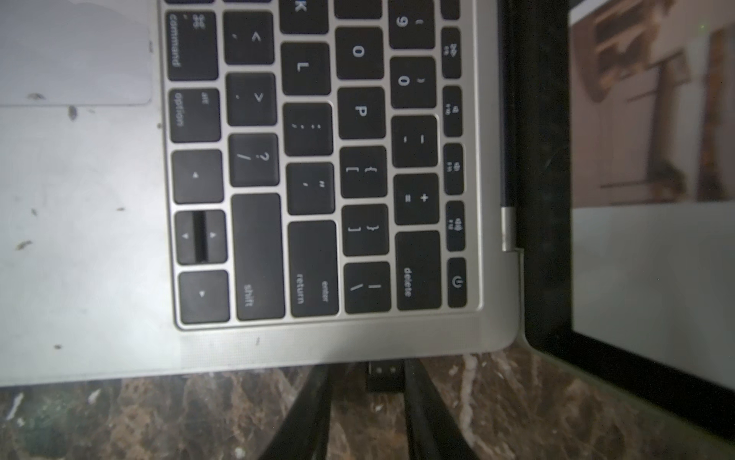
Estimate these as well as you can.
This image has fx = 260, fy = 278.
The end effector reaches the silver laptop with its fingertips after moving 1.6 inches left, 2.7 inches up and 1.0 inches forward.
